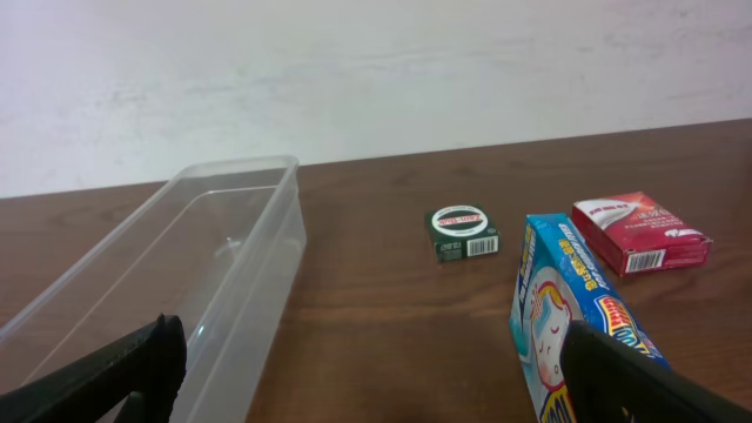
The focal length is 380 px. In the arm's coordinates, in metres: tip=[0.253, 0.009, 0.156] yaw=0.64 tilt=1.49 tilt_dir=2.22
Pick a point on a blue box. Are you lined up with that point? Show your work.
Blue box: pixel (564, 311)
Where the gripper would land, going straight down: below the image
Error right in the image ≈ 0.086 m
Error up in the image ≈ 0.080 m
Image right, in the arm's axes = (cos(yaw), sin(yaw)) = (cos(0.64), sin(0.64)) = (0.802, 0.597)
Image up, in the arm's axes = (-sin(yaw), cos(yaw)) = (-0.597, 0.802)
Move = error right × image right + error up × image up = 0.086 × (0.802, 0.597) + 0.080 × (-0.597, 0.802) = (0.021, 0.116) m
Target = tip + move = (0.253, 0.009) + (0.021, 0.116) = (0.274, 0.125) m
Length of the move = √(0.021² + 0.116²) = 0.118 m
Lined up (within 0.02 m)? 0.118 ≥ 0.02, so no
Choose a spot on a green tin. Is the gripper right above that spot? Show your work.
Green tin: pixel (462, 230)
Where the gripper would land, going straight down: below the image
Error right in the image ≈ 0.063 m
Error up in the image ≈ 0.251 m
Image right, in the arm's axes = (cos(yaw), sin(yaw)) = (cos(0.64), sin(0.64)) = (0.802, 0.597)
Image up, in the arm's axes = (-sin(yaw), cos(yaw)) = (-0.597, 0.802)
Move = error right × image right + error up × image up = 0.063 × (0.802, 0.597) + 0.251 × (-0.597, 0.802) = (-0.099, 0.239) m
Target = tip + move = (0.253, 0.009) + (-0.099, 0.239) = (0.154, 0.248) m
Length of the move = √((-0.099)² + 0.239²) = 0.259 m
Lined up (within 0.02 m)? 0.259 ≥ 0.02, so no
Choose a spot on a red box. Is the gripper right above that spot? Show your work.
Red box: pixel (640, 230)
Where the gripper would land, going straight down: below the image
Error right in the image ≈ 0.209 m
Error up in the image ≈ 0.210 m
Image right, in the arm's axes = (cos(yaw), sin(yaw)) = (cos(0.64), sin(0.64)) = (0.802, 0.597)
Image up, in the arm's axes = (-sin(yaw), cos(yaw)) = (-0.597, 0.802)
Move = error right × image right + error up × image up = 0.209 × (0.802, 0.597) + 0.210 × (-0.597, 0.802) = (0.042, 0.293) m
Target = tip + move = (0.253, 0.009) + (0.042, 0.293) = (0.295, 0.302) m
Length of the move = √(0.042² + 0.293²) = 0.296 m
Lined up (within 0.02 m)? 0.296 ≥ 0.02, so no
